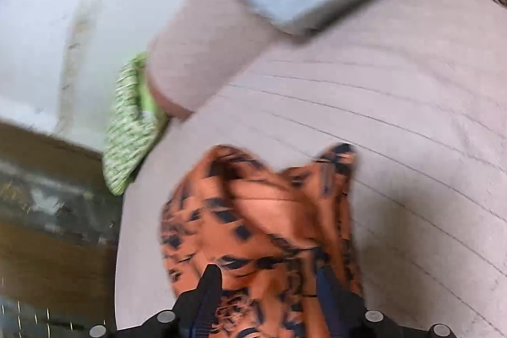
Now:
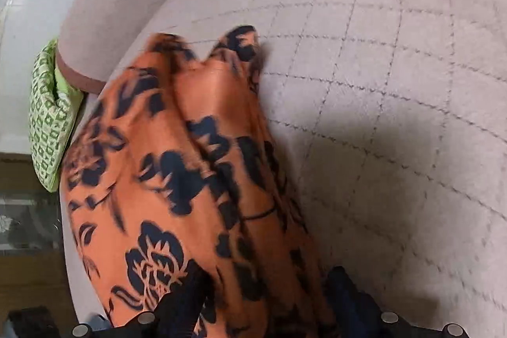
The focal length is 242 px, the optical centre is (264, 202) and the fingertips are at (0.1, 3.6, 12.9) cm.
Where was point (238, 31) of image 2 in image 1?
[339, 149]
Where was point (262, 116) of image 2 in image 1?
[348, 217]
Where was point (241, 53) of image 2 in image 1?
[339, 166]
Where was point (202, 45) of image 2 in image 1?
[296, 126]
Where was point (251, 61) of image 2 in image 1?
[345, 174]
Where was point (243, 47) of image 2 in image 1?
[341, 164]
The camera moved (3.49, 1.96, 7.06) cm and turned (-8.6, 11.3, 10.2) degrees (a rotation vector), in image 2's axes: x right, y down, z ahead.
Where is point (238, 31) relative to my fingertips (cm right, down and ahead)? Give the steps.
Same point in image 1: (339, 149)
Lens distortion: too large to triangulate
Estimated depth ≈ 12.8 cm
Right of the camera ≈ -1.7 cm
Down from the camera ≈ -11.2 cm
Offset = (right, down, depth) - fingertips = (-1.7, -11.2, 12.8) - (0.1, 3.6, 12.9) = (-1.8, -14.8, -0.1) cm
Between the fingers? no
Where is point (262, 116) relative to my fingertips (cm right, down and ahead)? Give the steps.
Same point in image 1: (348, 217)
Lens distortion: small
Corrected for the turn = (348, 217) rotated by (8.6, -11.3, -10.2) degrees = (296, 170)
Disparity in y = 170 - 116 = 54 px
Pixels from centre = 170 - 202 = -32 px
Depth = (focal length × move down - pixels from centre × move ahead) / disparity = (242 × 1.96 - (-32) × 7.06) / 54 = (474.32 - (-225.92)) / 54 = 700.24 / 54 = 13.0 cm
Right of the camera ≈ -0.1 cm
Down from the camera ≈ -4.9 cm
Offset = (right, down, depth) - fingertips = (-0.1, -4.9, 13.0) - (0.1, 3.6, 12.9) = (-0.2, -8.5, 0.1) cm
Between the fingers? no
